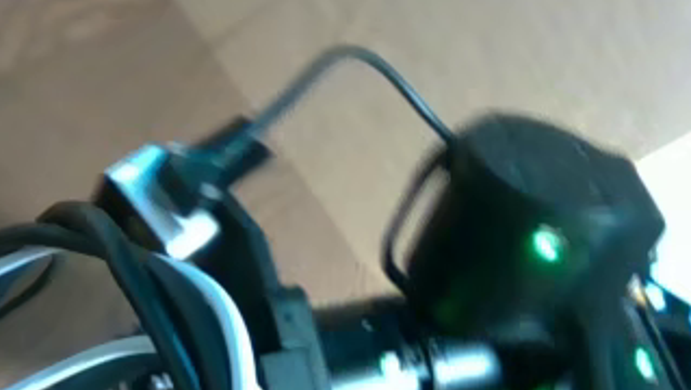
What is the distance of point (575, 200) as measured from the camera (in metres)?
0.215

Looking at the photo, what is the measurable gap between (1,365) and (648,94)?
0.720 m

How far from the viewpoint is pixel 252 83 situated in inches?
34.52

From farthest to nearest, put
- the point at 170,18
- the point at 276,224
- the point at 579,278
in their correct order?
the point at 170,18 > the point at 276,224 > the point at 579,278

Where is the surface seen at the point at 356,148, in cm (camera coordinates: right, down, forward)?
(1.0, -5.5, 88.8)

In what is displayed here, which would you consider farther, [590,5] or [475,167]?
[590,5]

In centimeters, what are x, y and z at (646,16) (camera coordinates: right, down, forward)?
(30.6, -18.2, 79.9)

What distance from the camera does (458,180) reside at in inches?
8.95

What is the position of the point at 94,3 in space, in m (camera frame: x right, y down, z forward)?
(-0.248, -0.188, 0.686)

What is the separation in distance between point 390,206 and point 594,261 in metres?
0.688

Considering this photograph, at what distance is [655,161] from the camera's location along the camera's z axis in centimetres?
85.0

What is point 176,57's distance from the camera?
0.785 meters

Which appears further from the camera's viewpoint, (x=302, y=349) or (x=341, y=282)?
(x=341, y=282)

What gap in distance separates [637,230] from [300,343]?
0.106 metres

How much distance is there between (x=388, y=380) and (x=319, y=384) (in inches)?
1.65

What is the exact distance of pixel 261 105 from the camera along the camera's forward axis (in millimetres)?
884

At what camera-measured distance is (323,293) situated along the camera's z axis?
0.790 metres

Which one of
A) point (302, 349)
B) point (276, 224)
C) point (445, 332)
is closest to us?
point (302, 349)

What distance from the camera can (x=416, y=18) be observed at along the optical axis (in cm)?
82.7

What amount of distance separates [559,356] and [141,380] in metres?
0.142

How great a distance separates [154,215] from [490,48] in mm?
659

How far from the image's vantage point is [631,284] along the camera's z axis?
238 millimetres
